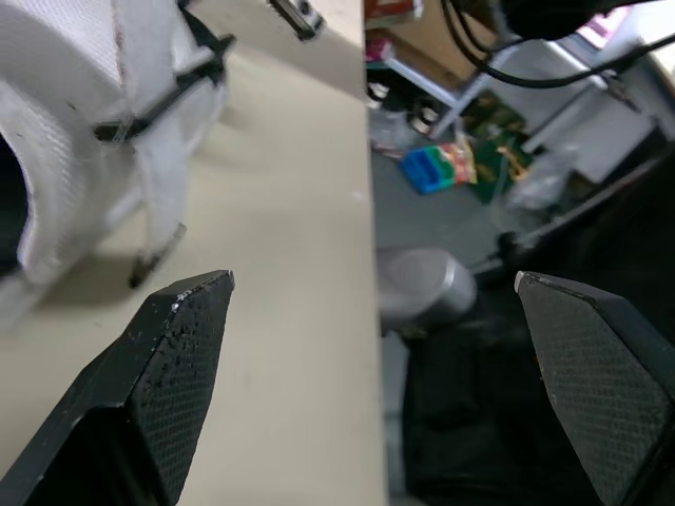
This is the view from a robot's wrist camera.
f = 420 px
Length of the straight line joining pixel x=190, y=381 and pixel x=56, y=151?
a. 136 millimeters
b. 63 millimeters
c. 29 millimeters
b
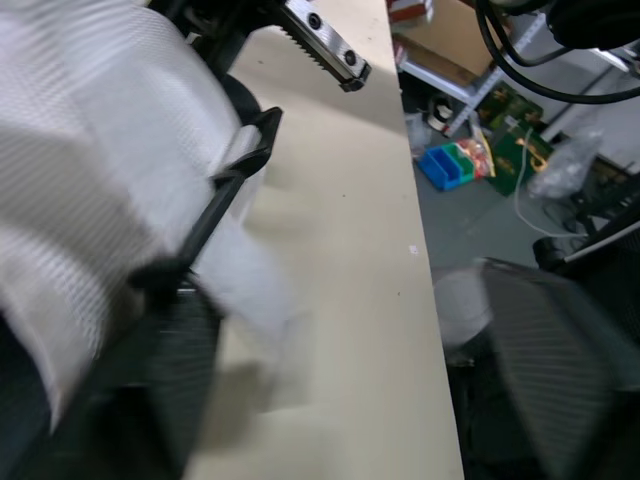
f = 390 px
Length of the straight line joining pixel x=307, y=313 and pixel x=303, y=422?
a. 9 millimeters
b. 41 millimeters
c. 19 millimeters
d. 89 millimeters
b
